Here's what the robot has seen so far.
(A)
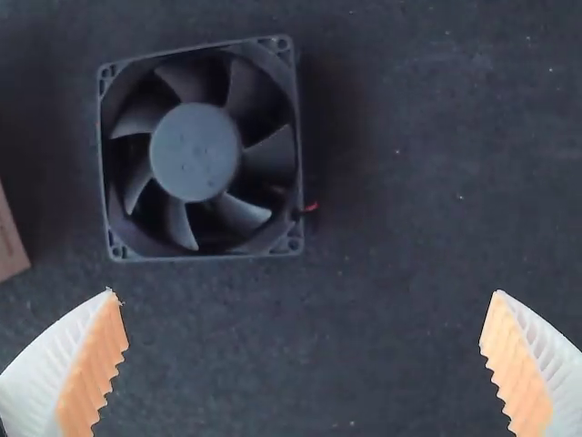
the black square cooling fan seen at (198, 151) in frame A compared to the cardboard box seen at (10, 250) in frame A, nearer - the black square cooling fan
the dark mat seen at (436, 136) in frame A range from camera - 22.4 cm
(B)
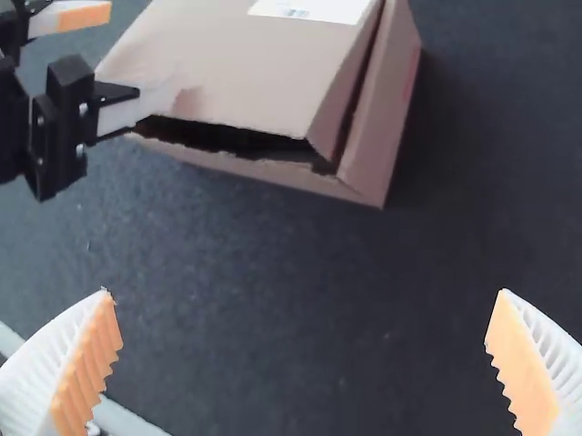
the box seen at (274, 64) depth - 25.4 cm
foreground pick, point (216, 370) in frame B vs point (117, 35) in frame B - point (216, 370) in frame B
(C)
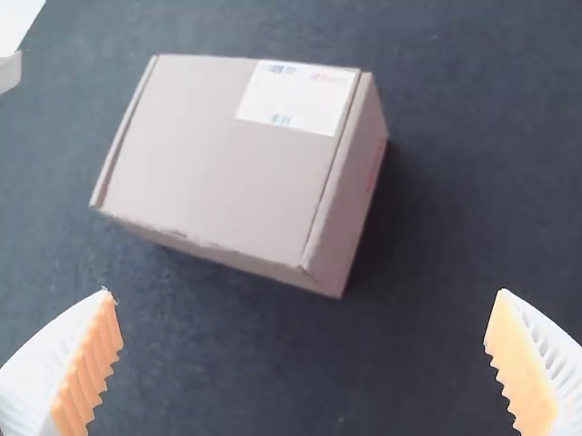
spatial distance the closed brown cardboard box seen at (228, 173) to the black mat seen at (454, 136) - 18.1 cm
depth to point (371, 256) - 36.1 cm
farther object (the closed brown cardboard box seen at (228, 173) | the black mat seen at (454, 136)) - the black mat
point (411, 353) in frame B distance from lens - 31.1 cm
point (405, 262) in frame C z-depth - 35.2 cm
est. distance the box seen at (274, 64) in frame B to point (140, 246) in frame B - 21.6 cm
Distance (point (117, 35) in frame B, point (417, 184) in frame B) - 35.0 cm
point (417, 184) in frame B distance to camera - 32.7 cm
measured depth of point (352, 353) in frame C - 34.2 cm
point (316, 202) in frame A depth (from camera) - 23.7 cm
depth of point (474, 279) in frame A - 23.3 cm
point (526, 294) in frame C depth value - 31.8 cm
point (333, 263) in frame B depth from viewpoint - 34.0 cm
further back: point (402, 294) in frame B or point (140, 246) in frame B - point (140, 246) in frame B
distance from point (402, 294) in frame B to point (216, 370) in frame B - 14.9 cm
